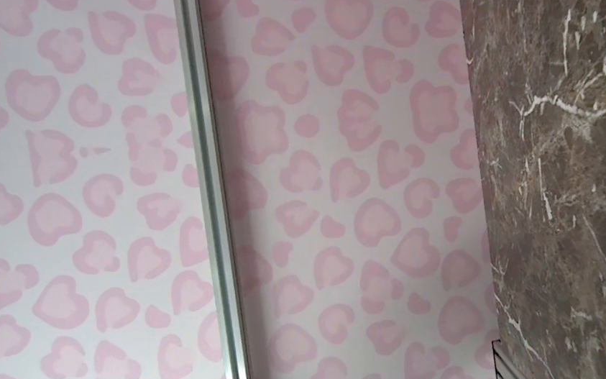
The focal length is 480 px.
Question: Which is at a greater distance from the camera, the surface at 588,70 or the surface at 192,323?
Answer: the surface at 192,323

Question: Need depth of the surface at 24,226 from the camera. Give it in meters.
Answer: 0.833 metres

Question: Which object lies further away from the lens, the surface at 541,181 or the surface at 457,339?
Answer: the surface at 457,339

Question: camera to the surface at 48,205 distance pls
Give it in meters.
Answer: 0.828 metres

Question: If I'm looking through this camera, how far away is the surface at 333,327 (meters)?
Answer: 0.753 metres

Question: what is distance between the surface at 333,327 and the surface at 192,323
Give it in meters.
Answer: 0.210 metres

